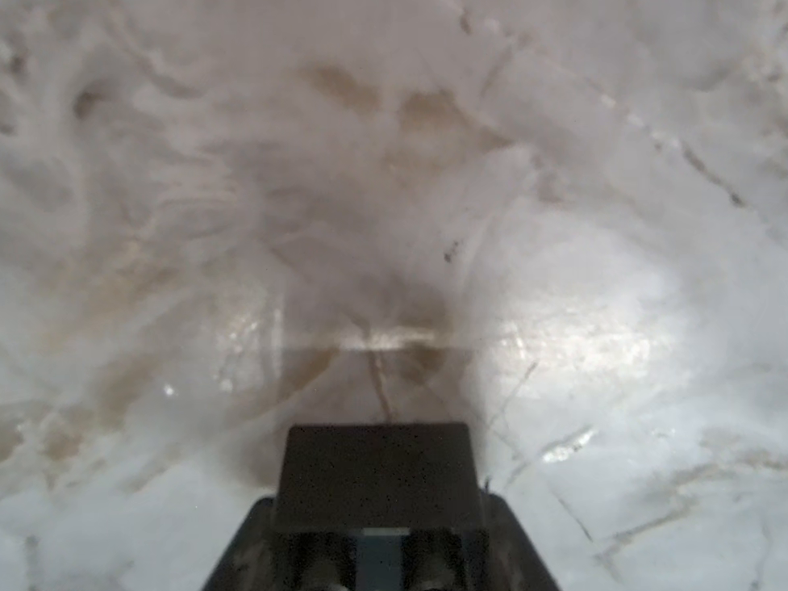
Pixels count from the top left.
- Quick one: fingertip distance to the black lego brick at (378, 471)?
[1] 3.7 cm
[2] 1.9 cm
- [2]
